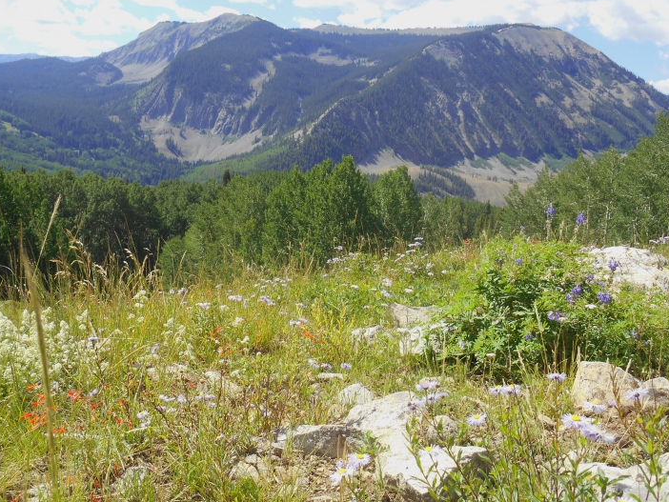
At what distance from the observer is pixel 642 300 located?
14.3 feet

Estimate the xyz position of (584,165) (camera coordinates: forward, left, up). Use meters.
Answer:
(51.88, -27.39, 9.37)

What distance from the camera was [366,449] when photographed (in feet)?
7.89

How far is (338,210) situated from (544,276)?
137ft

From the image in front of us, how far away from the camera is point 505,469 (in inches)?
81.7

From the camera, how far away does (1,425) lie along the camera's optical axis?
10.7 ft

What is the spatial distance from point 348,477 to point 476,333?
216cm

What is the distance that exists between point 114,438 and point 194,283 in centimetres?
497

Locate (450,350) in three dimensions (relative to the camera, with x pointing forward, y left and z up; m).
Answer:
(4.28, -1.05, -0.90)

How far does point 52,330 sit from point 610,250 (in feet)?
25.3

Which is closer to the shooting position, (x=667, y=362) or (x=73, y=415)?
(x=73, y=415)

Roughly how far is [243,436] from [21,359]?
186cm

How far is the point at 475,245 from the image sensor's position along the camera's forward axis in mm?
10913

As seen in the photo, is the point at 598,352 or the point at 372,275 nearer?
the point at 598,352

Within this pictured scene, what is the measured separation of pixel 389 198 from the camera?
56.8m

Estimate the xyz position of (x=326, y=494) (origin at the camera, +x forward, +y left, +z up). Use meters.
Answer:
(2.82, 0.05, -1.45)

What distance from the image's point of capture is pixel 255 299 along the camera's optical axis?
20.1 ft

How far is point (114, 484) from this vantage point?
2.78m

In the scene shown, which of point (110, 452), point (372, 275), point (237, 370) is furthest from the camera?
point (372, 275)

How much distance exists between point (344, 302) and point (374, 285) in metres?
1.00

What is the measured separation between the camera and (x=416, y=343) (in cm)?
452

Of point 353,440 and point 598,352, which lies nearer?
point 353,440

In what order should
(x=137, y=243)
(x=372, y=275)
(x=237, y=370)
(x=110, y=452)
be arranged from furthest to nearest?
(x=137, y=243) → (x=372, y=275) → (x=237, y=370) → (x=110, y=452)
